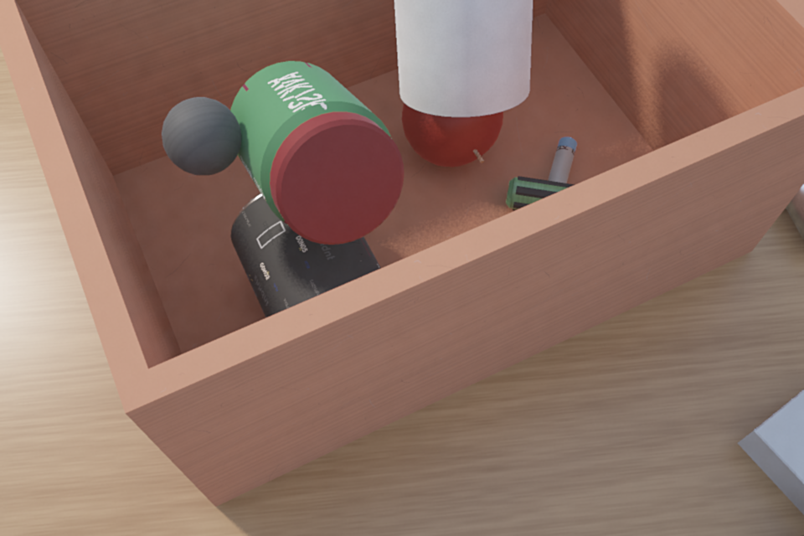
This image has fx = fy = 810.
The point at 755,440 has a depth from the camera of 46.0 centimetres.
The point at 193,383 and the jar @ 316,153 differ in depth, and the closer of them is the point at 193,383.
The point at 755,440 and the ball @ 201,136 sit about 34.7 centimetres from each other.
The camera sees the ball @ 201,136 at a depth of 39.6 centimetres.
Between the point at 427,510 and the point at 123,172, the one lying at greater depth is the point at 123,172.
